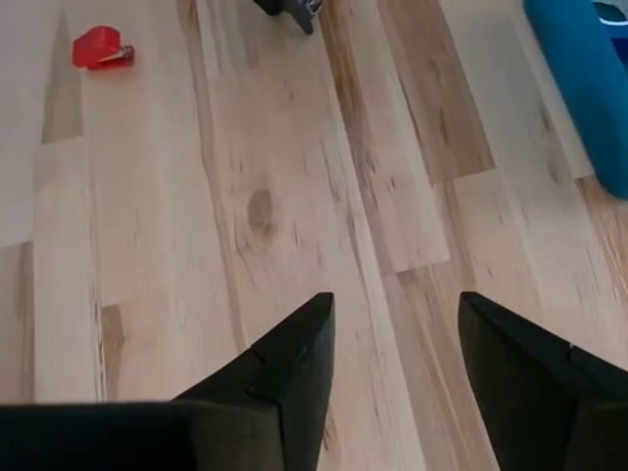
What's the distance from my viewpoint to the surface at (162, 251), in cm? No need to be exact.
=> 29
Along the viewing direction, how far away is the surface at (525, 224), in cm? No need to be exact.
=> 25
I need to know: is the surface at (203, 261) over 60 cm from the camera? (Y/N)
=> N
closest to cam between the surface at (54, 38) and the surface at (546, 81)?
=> surface at (546, 81)
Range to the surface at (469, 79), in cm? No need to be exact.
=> 28
